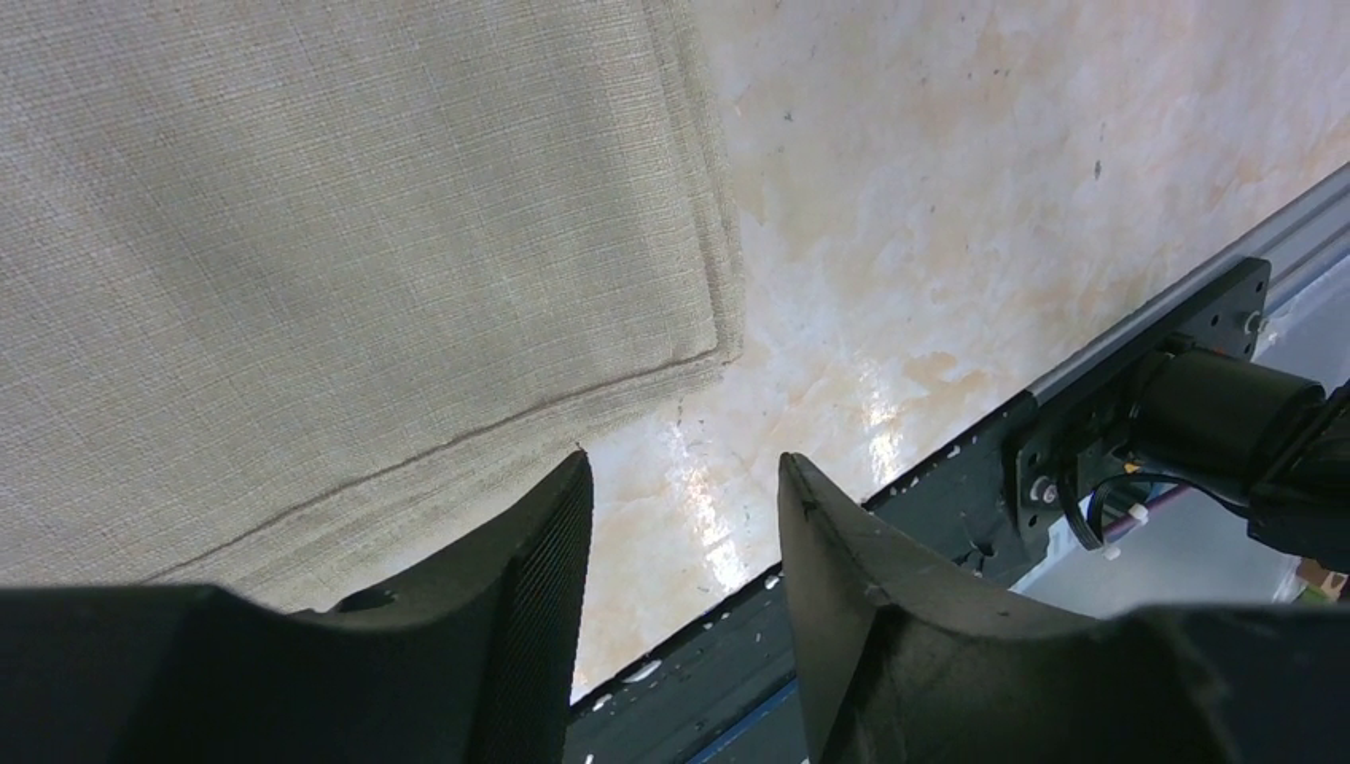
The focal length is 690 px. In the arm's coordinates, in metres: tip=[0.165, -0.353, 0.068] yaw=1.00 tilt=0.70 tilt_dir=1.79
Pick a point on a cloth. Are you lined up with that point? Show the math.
Cloth: at (373, 255)
Spot straight below the gripper: (584, 385)
Offset right in the image: about -0.050 m
Offset up in the image: about 0.043 m
Image right, in the arm's axes = (cos(yaw), sin(yaw)) = (cos(1.00), sin(1.00)) = (0.540, 0.841)
Image up, in the arm's axes = (-sin(yaw), cos(yaw)) = (-0.841, 0.540)
Move = offset right * image right + offset up * image up = -0.050 * (0.540, 0.841) + 0.043 * (-0.841, 0.540) = (-0.063, -0.019) m
Target = tip + move = (0.165, -0.353) + (-0.063, -0.019) = (0.102, -0.372) m
Length of the move = sqrt((-0.063)^2 + (-0.019)^2) = 0.066 m
Lined up (within 0.02 m)? 0.066 >= 0.02, so no
